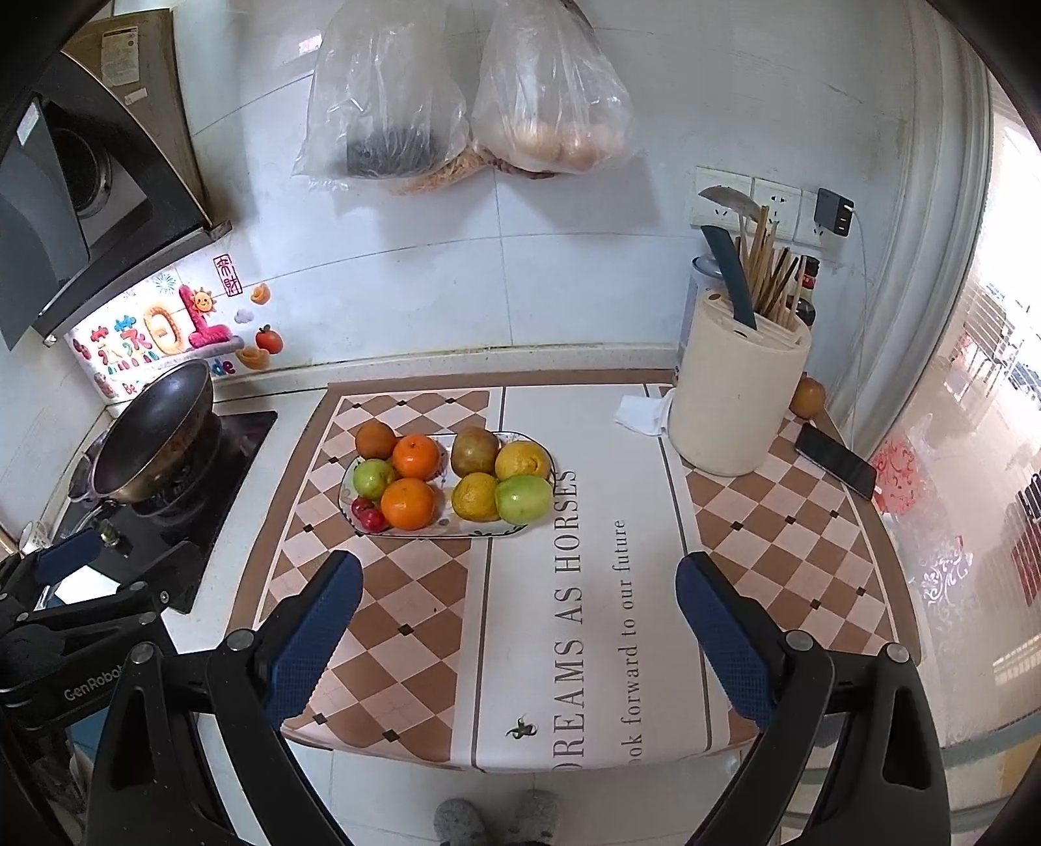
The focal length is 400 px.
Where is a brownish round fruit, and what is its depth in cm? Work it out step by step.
Position in the image: (374, 442)
Edge pixels: (366, 459), (384, 423)
Size in the image = √((384 − 366)² + (459 − 423)²) = 40 px
Actual size ≈ 5.1 cm
Distance from the camera = focal length × actual size / size in the image = 400 × 5.1 / 40 = 51.0 cm
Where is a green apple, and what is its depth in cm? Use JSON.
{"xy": [374, 474], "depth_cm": 46.2}
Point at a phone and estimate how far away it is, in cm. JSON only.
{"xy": [814, 444], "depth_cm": 49.5}
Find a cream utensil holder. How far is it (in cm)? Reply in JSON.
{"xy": [739, 374], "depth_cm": 38.4}
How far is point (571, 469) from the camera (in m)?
0.52
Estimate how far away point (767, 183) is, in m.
0.39
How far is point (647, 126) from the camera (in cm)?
36.7
